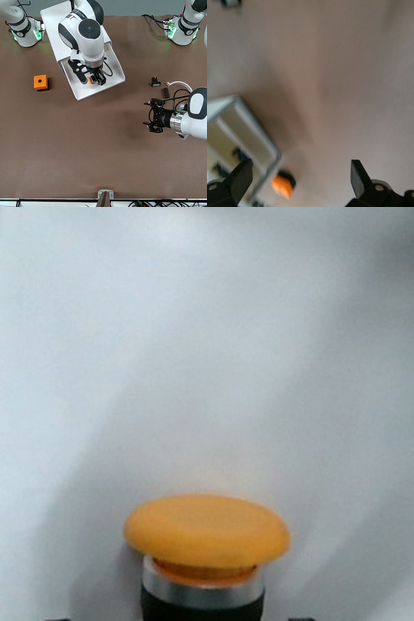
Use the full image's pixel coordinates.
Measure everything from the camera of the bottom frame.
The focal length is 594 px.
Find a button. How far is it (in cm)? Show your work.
Position in the image: (207, 531)
Edges: (125, 538), (289, 538)
Size in the image = 289 − 125 = 164 px
Real size ≈ 4.0 cm
Depth = focal length × real size ÷ size in the image = 594 × 4.0 ÷ 164 = 14.5 cm
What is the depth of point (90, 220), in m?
0.150
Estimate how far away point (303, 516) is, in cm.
16.4
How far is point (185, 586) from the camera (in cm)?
14.1
